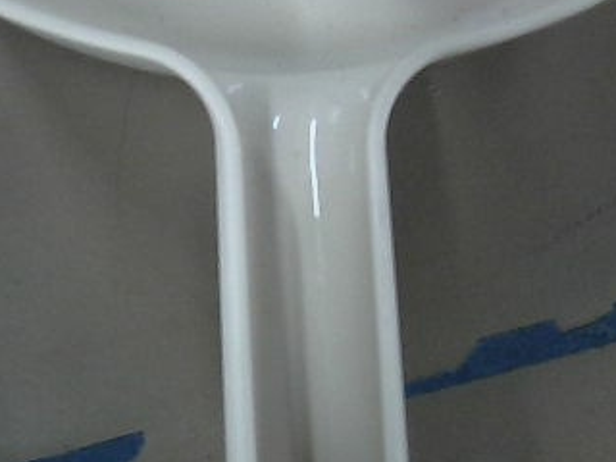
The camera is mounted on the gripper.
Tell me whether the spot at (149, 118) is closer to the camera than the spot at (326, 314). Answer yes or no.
no
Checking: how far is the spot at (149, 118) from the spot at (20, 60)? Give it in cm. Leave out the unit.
3.6
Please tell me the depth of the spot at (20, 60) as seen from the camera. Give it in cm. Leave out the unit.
22.6
